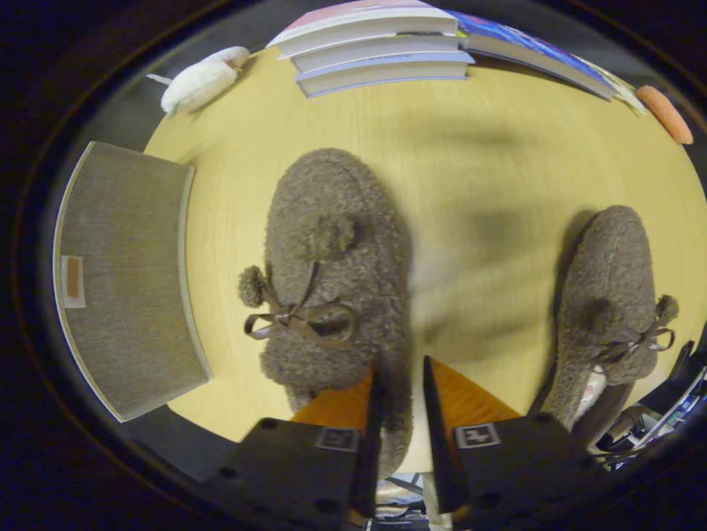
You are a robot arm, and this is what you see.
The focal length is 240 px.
Q1. Check whether the distance from the camera to pixel (497, 366) is below 3 inches. Answer yes or no.
A1. no

Q2. What's the camera's distance to pixel (359, 424) (inches)? Tell me briefly.
A2. Estimated at 2.9 inches.

Q3. Pixel (497, 366) to pixel (241, 403), how far (inches)? Tell me briefly.
A3. Straight line: 10.3 inches.

Q4. Which is at less depth: pixel (347, 282) or pixel (201, 248)? Answer in a sentence.
A4. It's pixel (347, 282).

Q5. Who's farther from the camera here, pixel (241, 403) or pixel (416, 248)? Answer in a sentence.
A5. Pixel (241, 403) is farther.

